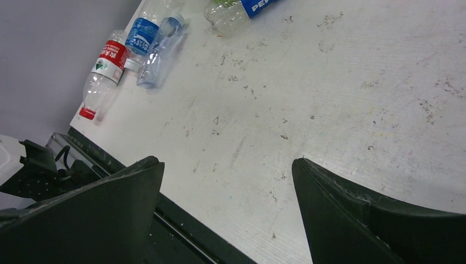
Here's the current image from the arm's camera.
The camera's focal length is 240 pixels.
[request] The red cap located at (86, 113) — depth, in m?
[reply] 0.548 m
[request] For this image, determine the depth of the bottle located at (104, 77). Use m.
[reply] 0.555 m
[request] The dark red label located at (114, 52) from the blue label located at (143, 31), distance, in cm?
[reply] 9.7 cm
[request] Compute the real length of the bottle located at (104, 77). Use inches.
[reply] 9.0 in
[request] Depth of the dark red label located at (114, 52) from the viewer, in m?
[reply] 0.561 m
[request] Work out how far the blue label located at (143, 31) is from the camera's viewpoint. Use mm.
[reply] 525 mm
